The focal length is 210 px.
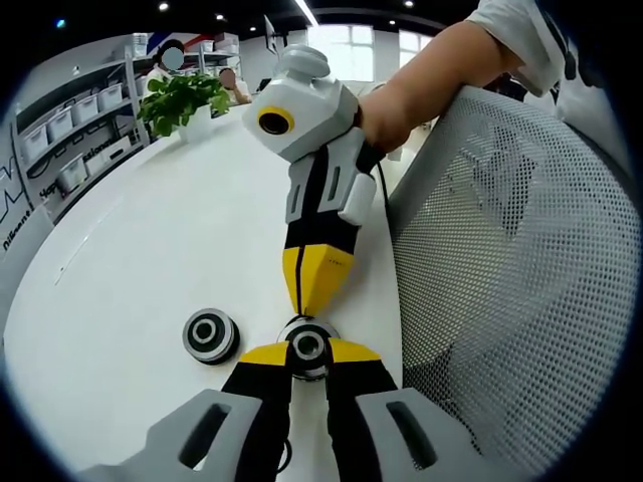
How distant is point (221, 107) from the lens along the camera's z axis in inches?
22.75

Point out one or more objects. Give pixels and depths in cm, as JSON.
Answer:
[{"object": "held wheel", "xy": [306, 344], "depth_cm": 12.9}]

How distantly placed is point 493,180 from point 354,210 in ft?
0.438

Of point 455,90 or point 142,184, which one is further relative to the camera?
point 142,184

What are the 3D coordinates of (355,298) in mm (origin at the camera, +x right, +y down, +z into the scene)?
(30, 45, 170)

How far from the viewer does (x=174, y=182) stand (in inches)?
14.39

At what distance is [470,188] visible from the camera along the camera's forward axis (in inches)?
6.19

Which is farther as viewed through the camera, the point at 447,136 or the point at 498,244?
the point at 447,136

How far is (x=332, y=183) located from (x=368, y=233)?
102mm

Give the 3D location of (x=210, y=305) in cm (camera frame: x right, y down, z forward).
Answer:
(-9.5, 5.4, 16.5)

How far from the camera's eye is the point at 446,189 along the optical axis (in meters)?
0.188

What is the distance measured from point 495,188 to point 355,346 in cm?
16.8

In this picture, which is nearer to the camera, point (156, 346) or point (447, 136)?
point (156, 346)

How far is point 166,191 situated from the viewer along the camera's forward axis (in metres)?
0.340

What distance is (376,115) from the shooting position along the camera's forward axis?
0.545 ft

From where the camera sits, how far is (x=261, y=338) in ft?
0.478

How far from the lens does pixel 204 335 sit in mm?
127

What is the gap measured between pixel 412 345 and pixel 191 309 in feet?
0.648
